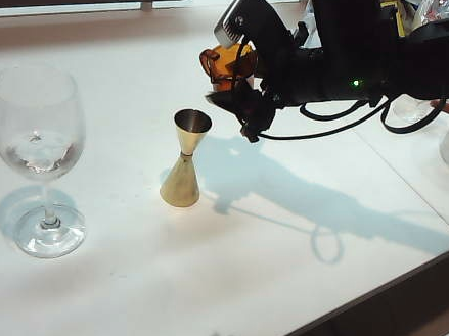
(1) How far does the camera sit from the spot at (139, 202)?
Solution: 23.7 in
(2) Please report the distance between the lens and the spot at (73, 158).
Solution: 18.2 in
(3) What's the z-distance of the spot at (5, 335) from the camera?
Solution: 18.1 in
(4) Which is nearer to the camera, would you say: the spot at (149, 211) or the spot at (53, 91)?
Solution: The spot at (53, 91)
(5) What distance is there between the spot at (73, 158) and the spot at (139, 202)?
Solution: 6.1 in
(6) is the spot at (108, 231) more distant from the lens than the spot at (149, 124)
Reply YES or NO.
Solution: NO
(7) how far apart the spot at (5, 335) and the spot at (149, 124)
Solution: 13.9 in
